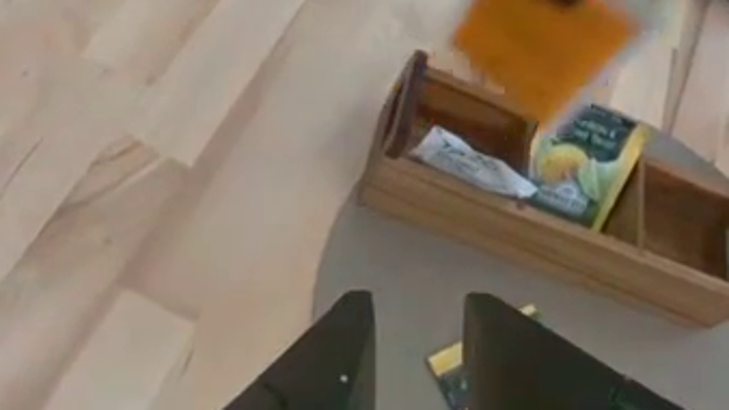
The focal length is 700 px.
Of the orange-and-white tea sachet at (542, 26) and the brown wooden tray at (540, 240), the one nearer the lens is the orange-and-white tea sachet.
For point (702, 130) versus point (85, 303), the deeper object is point (702, 130).
Between point (208, 175) and point (475, 22), the one that lies farther from the camera is point (208, 175).
From the viewpoint of this photo, point (348, 128) is 440 mm away.
A string stretched from the brown wooden tray at (540, 240) to the orange-and-white tea sachet at (542, 26) would measure 175 mm.
The range from the camera to point (197, 70) is 427 mm.
The vector from point (208, 175) to point (702, 130) has a length of 380 mm.
